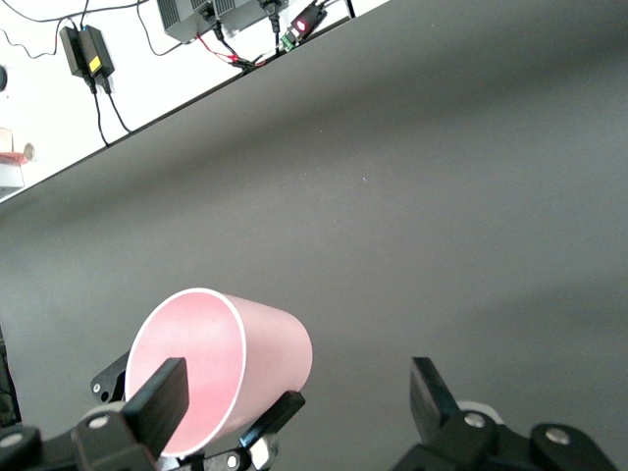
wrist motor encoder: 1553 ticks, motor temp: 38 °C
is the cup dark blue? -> No, it's pink.
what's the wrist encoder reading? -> 1553 ticks
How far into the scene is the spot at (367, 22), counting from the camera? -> About 22.9 inches
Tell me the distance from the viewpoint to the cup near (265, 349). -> About 7.1 inches
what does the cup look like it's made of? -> Probably plastic
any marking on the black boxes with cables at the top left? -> One of them has a small yellow label on it.
